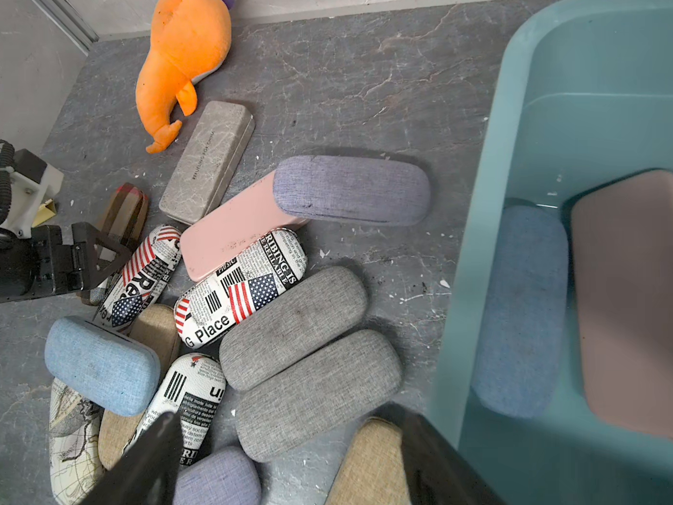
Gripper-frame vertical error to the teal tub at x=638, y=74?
Up 8.5 cm
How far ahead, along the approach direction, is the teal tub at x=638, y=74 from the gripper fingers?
Around 14.1 cm
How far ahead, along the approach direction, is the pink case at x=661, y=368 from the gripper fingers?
Around 8.2 cm
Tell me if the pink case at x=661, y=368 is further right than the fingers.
Yes
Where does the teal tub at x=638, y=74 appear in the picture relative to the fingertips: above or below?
Above
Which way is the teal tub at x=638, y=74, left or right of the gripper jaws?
Right
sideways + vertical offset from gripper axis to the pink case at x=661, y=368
Right 21.8 cm / down 6.1 cm
